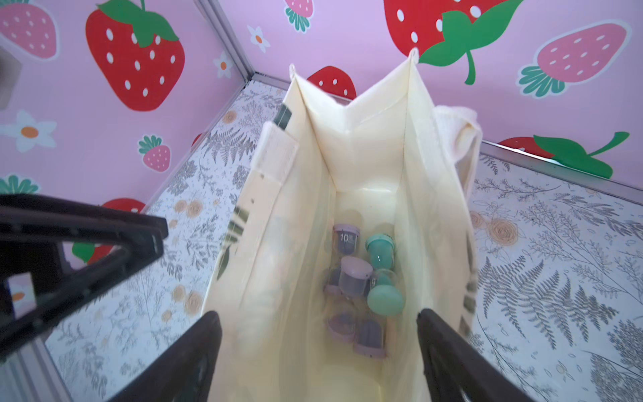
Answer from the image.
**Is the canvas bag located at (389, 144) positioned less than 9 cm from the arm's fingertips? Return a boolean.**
false

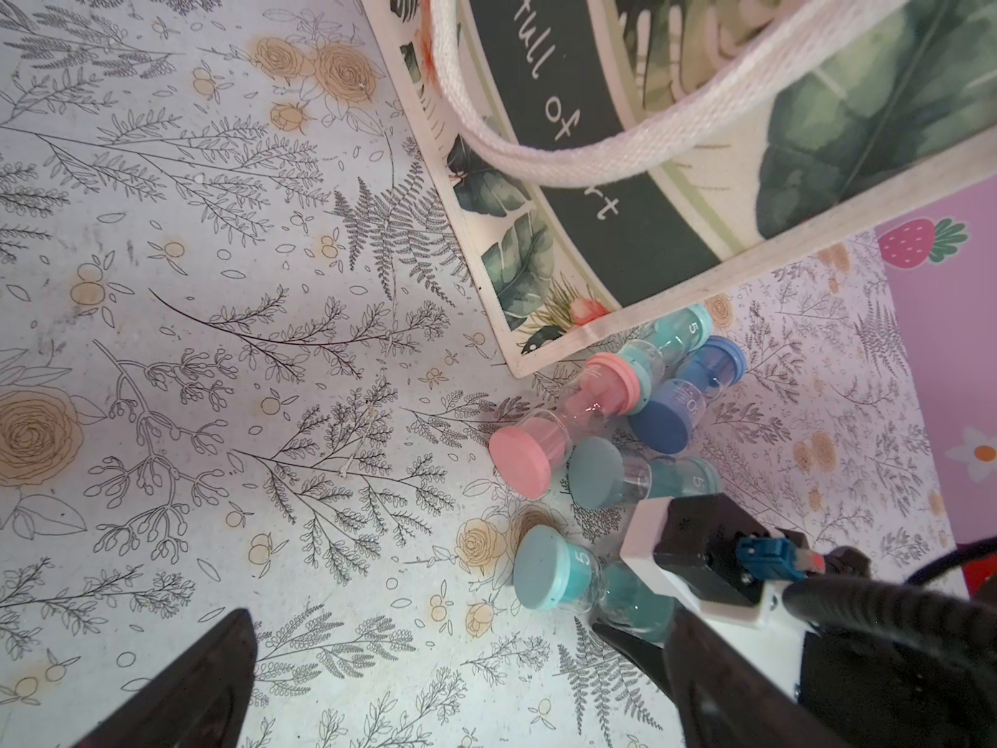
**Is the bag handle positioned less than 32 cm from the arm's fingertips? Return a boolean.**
true

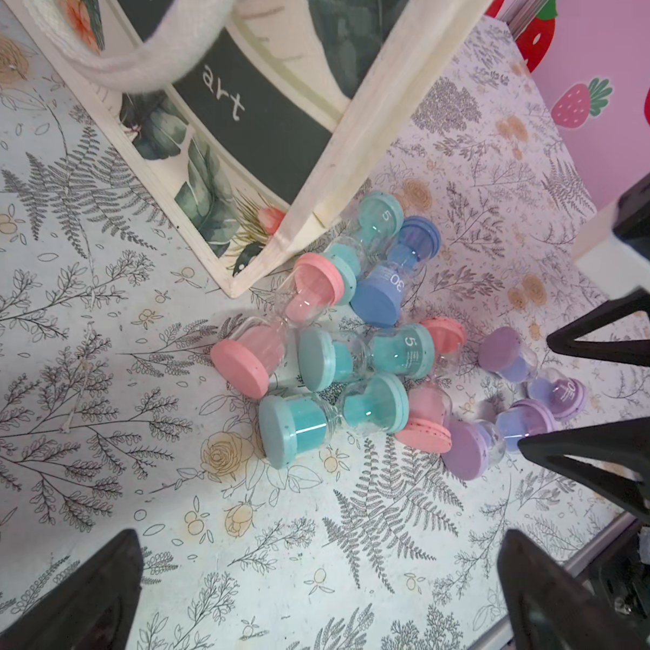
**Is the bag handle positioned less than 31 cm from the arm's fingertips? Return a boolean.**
true

